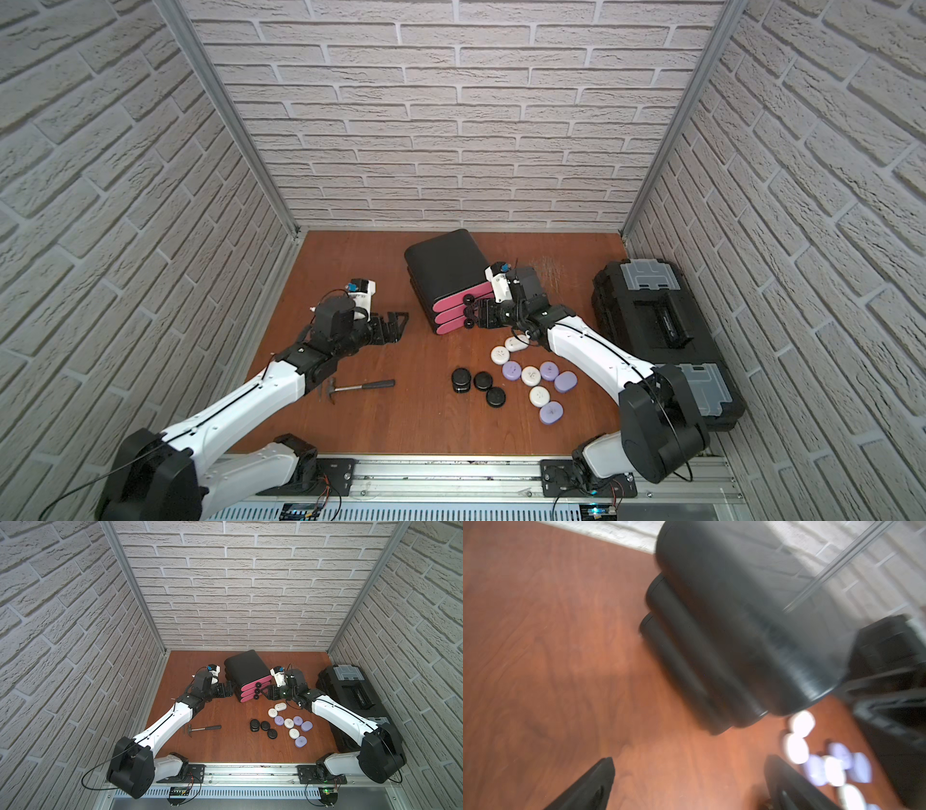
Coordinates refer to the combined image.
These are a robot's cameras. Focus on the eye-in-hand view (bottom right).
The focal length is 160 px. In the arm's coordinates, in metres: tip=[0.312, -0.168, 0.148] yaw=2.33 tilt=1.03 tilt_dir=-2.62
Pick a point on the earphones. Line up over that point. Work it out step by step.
Earphones: at (802, 722)
Where the gripper would land: (650, 764)
Gap right in the image ≈ 0.294 m
Gap up in the image ≈ 0.071 m
Image right, in the arm's axes = (cos(yaw), sin(yaw)) = (cos(2.33), sin(2.33)) = (-0.688, 0.725)
Image up, in the arm's axes = (-sin(yaw), cos(yaw)) = (-0.725, -0.688)
Move = gap right × image right + gap up × image up = 0.294 × (-0.688, 0.725) + 0.071 × (-0.725, -0.688) = (-0.254, 0.164) m
Target = tip + move = (0.312, -0.168) + (-0.254, 0.164) = (0.058, -0.004) m
Distance to move = √((-0.254)² + 0.164²) = 0.302 m
Lined up before the move (within 0.02 m)? 0.302 ≥ 0.02, so no
